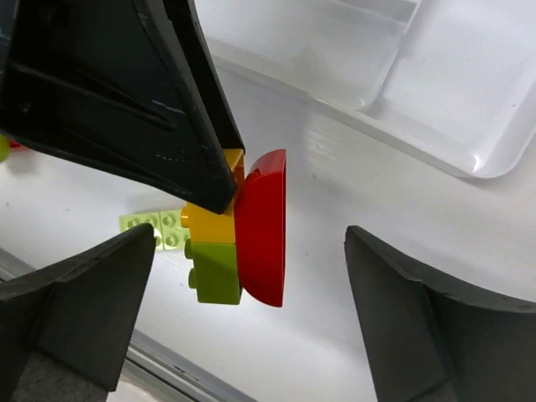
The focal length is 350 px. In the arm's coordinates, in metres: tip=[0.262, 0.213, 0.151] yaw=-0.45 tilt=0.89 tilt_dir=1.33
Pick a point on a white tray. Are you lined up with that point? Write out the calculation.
White tray: at (454, 104)
Spot straight below the gripper: (248, 232)
Offset right in the image: about 0.115 m
Offset up in the image: about 0.080 m
Image right, in the arm's axes = (cos(yaw), sin(yaw)) = (cos(-0.45), sin(-0.45)) = (0.900, -0.435)
Image up, in the arm's axes = (-sin(yaw), cos(yaw)) = (0.435, 0.900)
Move = offset right * image right + offset up * image up = 0.115 * (0.900, -0.435) + 0.080 * (0.435, 0.900) = (0.138, 0.022) m
Target = tip + move = (0.262, 0.213) + (0.138, 0.022) = (0.400, 0.235) m
Distance to move = sqrt(0.138^2 + 0.022^2) = 0.140 m
Lined up (within 0.02 m)? 0.140 >= 0.02, so no
